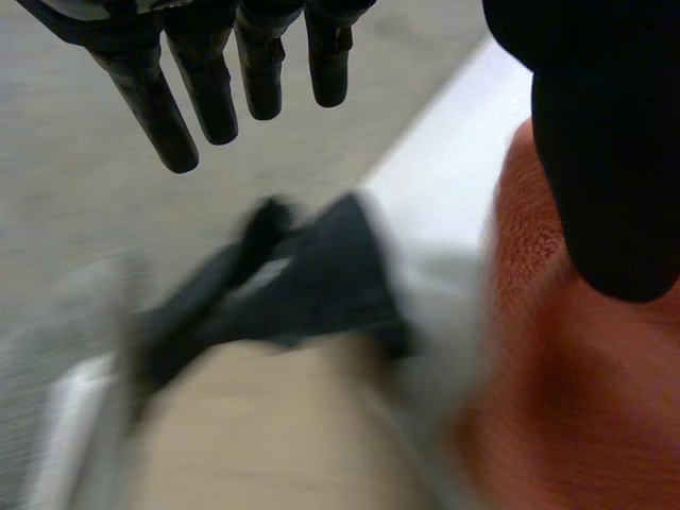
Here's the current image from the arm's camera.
I'm trying to figure out if the surface at <79, 98> or the black garment at <320, 276> is closer to the camera. Which? -> black garment at <320, 276>
Please estimate how far the surface at <10, 371> lies from the black garment at <320, 276>. Report lengths in cm. -> 15.0
Find the distance between the surface at <209, 157> and the camera. Report lengths in cm. -> 48.7
Depth difference? the surface at <475, 80> vs. the surface at <10, 371>. Report lengths in cm. -> 30.1
Kindly provide the distance between the surface at <475, 80> and the surface at <96, 306>. Report lengths in cm. -> 43.9
Compared with the surface at <96, 306>, is the surface at <148, 204> closer to the camera? (yes/no) -> no
how far apart the surface at <148, 204> and the surface at <472, 24>
Report lengths in cm. -> 46.3
